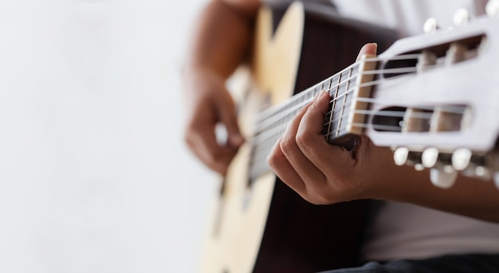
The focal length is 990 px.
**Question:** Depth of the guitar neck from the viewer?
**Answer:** The guitar neck sits about 44.3 in away.

